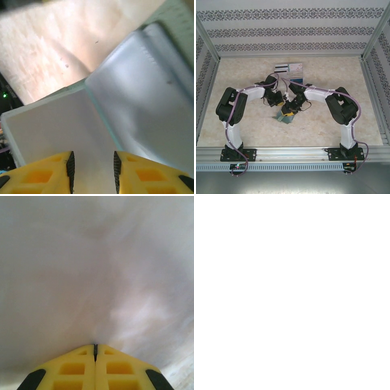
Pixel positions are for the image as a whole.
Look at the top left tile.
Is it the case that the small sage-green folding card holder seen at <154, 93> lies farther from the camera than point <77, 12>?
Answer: No.
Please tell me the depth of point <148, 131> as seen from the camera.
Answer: 10.6 centimetres.
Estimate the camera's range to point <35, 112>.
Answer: 10.5 centimetres.
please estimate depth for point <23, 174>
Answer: 6.4 centimetres.
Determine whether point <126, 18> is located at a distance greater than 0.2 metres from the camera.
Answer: No.
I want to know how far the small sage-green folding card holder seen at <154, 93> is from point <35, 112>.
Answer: 7.7 centimetres.
